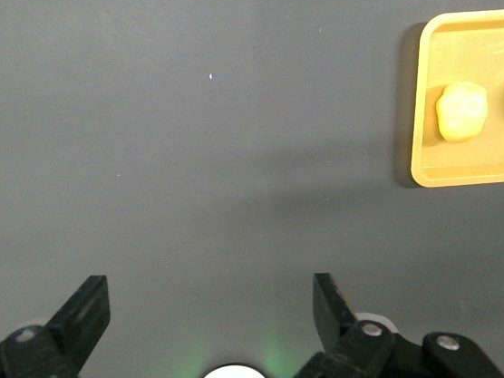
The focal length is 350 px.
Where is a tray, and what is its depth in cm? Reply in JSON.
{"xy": [473, 47], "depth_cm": 53.4}
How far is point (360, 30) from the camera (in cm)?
52.6
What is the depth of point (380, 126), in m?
0.56
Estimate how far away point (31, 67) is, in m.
0.53
